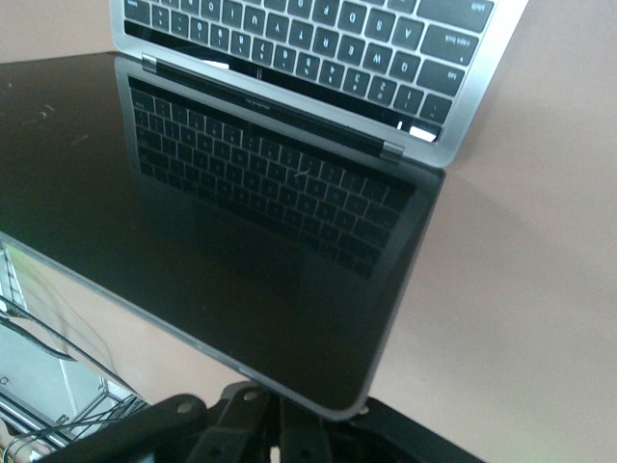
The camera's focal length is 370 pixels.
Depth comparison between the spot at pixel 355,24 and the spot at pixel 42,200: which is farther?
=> The spot at pixel 355,24.
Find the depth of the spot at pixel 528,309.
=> About 11.4 inches.
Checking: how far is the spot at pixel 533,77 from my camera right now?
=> About 8.7 inches.
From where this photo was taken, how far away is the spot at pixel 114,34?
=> About 12.6 inches.
